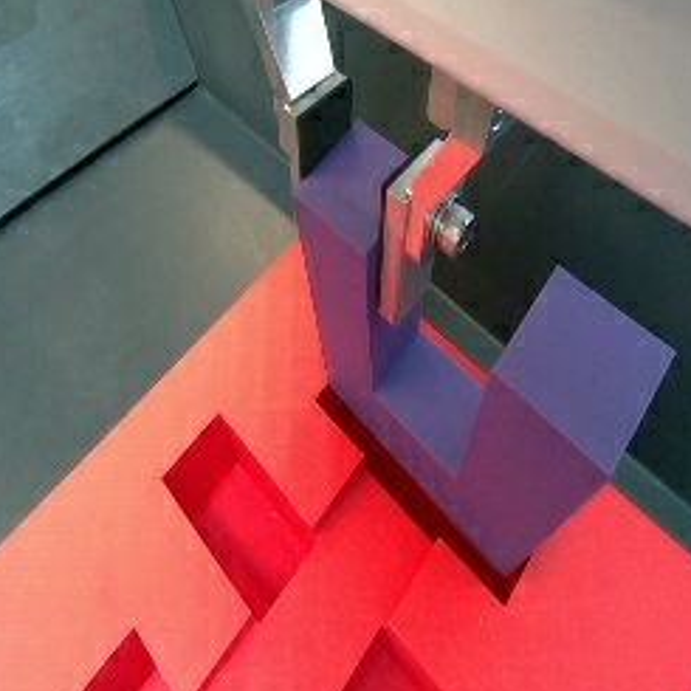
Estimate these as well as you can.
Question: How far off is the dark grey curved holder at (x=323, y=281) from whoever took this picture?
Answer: dark grey curved holder not visible

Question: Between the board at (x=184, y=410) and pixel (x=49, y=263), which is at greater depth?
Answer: pixel (x=49, y=263)

